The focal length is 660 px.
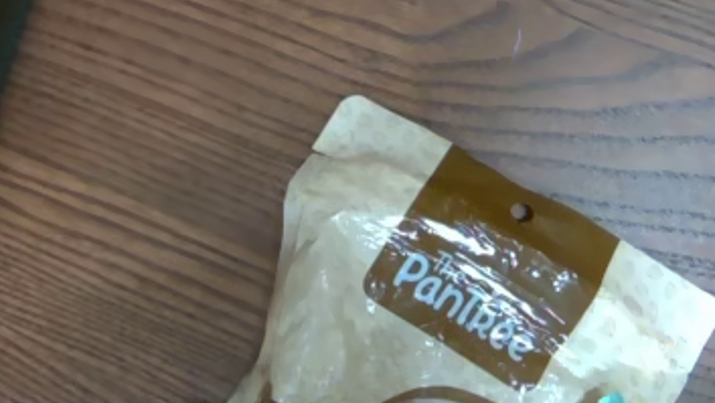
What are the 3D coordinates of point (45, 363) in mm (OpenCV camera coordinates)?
(-127, 66, 268)

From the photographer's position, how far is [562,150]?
9.38 inches

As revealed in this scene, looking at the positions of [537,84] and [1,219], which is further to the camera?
[1,219]

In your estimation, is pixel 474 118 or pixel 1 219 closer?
pixel 474 118

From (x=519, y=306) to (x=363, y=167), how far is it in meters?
0.07

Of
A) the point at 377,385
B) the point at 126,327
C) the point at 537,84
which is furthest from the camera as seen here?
the point at 126,327

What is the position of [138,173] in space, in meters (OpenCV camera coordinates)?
(-0.087, -0.011, 0.263)

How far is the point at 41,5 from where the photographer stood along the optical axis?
0.27 m

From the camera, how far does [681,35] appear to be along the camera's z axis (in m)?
0.23

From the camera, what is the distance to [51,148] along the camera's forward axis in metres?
0.27

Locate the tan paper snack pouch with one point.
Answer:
(468,312)

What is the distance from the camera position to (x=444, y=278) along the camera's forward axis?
0.22 metres

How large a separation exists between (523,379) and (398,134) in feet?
0.32

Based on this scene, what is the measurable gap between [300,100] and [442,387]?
4.66 inches

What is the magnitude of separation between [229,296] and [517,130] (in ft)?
0.41

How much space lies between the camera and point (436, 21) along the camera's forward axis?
247mm

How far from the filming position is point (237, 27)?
0.26 metres

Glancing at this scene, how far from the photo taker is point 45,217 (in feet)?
0.88
